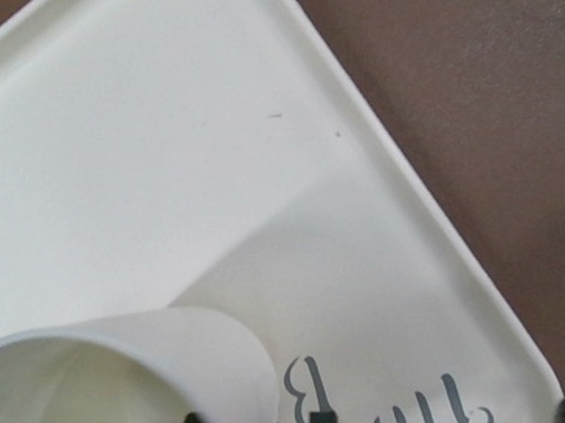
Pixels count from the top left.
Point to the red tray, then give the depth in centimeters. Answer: I'd need a view that shows the red tray, and this one doesn't.
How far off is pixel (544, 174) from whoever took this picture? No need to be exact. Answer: 18 centimeters.
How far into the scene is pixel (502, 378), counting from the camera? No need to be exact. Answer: 18 centimeters.
